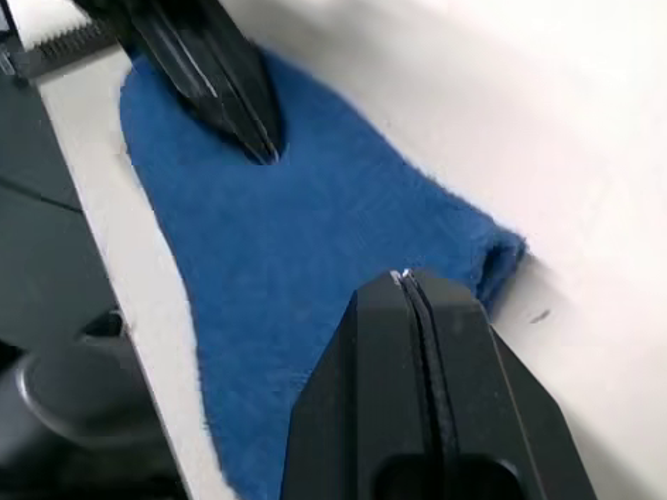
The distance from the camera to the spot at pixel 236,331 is 15.5 cm.
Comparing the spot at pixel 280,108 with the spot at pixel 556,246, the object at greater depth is the spot at pixel 280,108.
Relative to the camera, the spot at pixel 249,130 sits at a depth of 17.7 cm.
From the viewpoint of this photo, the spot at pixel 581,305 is 13.4 cm away.
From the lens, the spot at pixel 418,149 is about 17.6 cm away.
